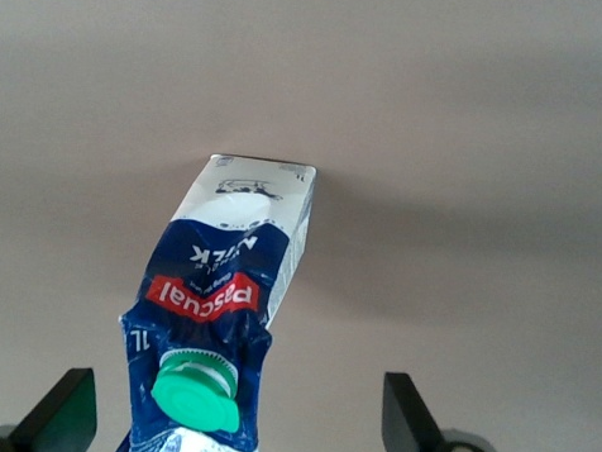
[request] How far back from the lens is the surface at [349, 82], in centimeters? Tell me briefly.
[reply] The range from the camera to the surface at [349, 82] is 31.2cm.
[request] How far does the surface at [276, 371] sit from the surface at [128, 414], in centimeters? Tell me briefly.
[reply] distance from the surface at [128, 414] to the surface at [276, 371] is roughly 16.7cm
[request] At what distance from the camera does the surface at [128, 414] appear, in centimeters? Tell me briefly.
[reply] Along the camera's viewing axis, the surface at [128, 414] is 47.8cm out.
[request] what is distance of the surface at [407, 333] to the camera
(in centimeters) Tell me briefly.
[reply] From the lens, the surface at [407, 333] is about 39.4cm away.
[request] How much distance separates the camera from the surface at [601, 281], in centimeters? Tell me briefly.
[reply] The surface at [601, 281] appears at a camera distance of 35.5cm.
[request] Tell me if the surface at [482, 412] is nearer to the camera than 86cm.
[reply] Yes
